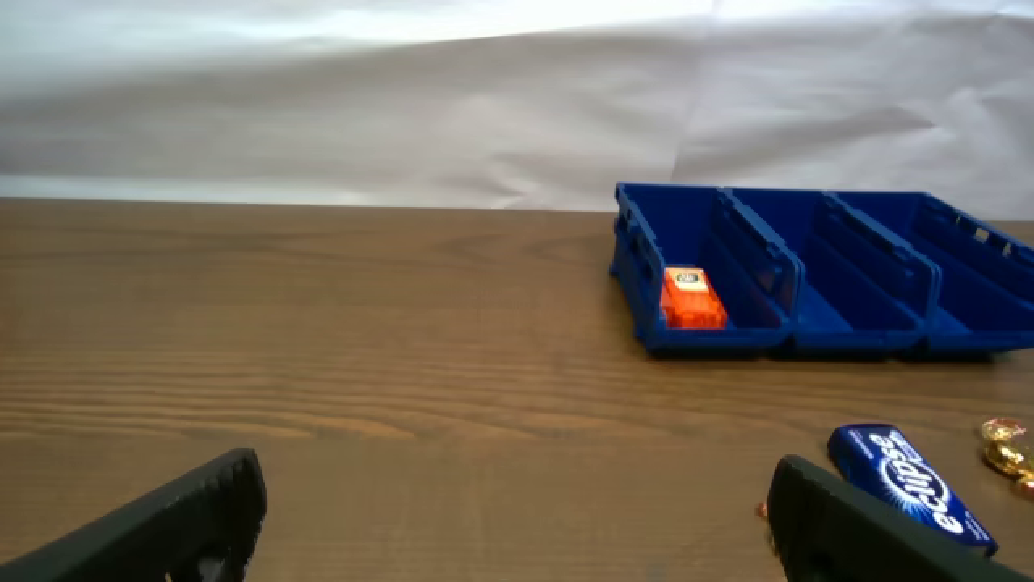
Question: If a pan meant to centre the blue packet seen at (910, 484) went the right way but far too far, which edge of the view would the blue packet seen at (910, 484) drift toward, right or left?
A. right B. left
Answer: B. left

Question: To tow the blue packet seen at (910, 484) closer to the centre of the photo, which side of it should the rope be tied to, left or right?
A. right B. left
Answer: B. left

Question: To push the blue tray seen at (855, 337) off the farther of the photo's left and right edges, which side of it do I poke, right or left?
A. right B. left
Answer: A. right

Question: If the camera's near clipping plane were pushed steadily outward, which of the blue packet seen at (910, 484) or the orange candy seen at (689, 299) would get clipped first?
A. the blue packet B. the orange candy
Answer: A. the blue packet

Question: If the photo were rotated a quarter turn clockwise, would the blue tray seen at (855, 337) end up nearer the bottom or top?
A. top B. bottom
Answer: B. bottom

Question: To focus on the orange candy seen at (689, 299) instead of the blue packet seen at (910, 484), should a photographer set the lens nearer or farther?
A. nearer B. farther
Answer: B. farther

